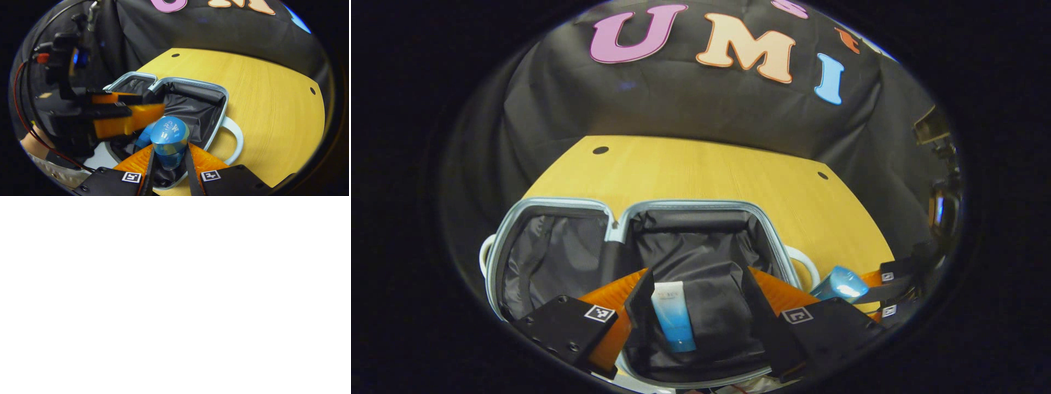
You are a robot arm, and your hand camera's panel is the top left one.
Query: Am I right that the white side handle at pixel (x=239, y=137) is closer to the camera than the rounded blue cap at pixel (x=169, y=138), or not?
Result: no
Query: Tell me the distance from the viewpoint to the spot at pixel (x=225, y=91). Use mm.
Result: It's 275 mm away.
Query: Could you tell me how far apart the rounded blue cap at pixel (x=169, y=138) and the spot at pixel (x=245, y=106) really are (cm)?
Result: roughly 31.5 cm
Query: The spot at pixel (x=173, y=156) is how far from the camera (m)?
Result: 0.112 m or so.
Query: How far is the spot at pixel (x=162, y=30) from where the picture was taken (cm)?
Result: It's 60.5 cm away.
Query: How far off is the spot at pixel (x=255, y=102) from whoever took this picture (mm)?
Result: Approximately 298 mm.
